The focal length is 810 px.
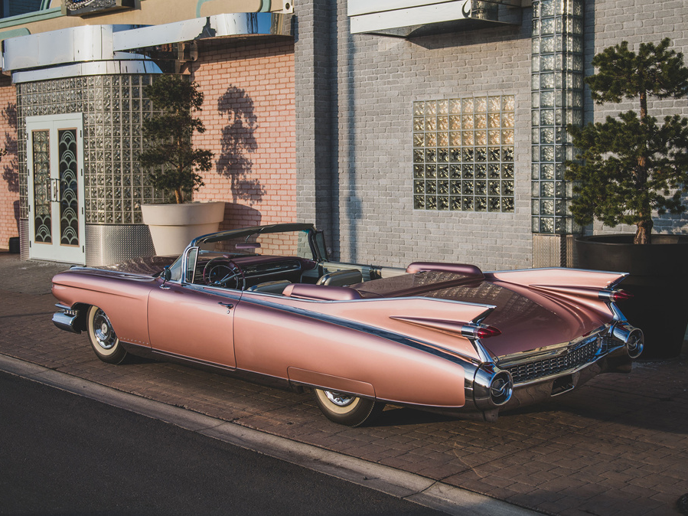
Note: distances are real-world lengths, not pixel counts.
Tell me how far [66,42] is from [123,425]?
10254 millimetres

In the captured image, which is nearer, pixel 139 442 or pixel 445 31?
pixel 139 442

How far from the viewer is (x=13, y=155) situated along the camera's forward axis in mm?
17343

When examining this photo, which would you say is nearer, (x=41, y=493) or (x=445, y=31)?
(x=41, y=493)

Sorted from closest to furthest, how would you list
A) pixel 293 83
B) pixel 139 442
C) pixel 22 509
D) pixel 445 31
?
pixel 22 509 < pixel 139 442 < pixel 445 31 < pixel 293 83

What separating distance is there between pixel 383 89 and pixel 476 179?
6.45 feet

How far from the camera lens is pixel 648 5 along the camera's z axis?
8.32 m

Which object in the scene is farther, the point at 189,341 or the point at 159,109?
the point at 159,109

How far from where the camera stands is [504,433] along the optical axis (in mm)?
5426

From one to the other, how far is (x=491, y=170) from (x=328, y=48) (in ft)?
10.8

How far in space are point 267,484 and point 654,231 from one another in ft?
18.5

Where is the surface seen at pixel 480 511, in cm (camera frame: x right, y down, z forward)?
(71, 131, 419)

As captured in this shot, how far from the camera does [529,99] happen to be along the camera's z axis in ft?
31.0

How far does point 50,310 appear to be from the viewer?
410 inches

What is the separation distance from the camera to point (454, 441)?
530cm

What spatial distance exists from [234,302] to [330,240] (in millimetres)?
5944

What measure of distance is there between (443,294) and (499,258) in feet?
14.8

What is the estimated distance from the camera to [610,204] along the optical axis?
7376 mm

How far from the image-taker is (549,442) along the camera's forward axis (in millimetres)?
5232

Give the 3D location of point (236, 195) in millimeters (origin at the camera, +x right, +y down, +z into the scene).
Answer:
(-1746, -1017, 13254)

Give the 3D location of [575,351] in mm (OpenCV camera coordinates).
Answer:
(1473, 596, 5141)

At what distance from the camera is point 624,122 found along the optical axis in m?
7.45

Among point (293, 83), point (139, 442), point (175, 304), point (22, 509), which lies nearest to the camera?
point (22, 509)
